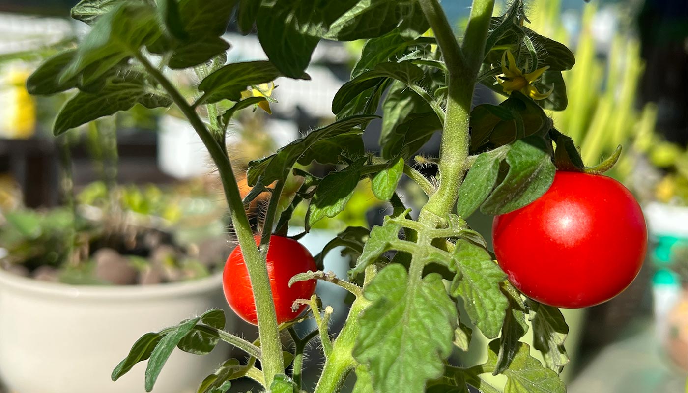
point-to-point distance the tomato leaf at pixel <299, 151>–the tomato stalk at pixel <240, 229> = 22 mm.
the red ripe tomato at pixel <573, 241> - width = 32 mm.
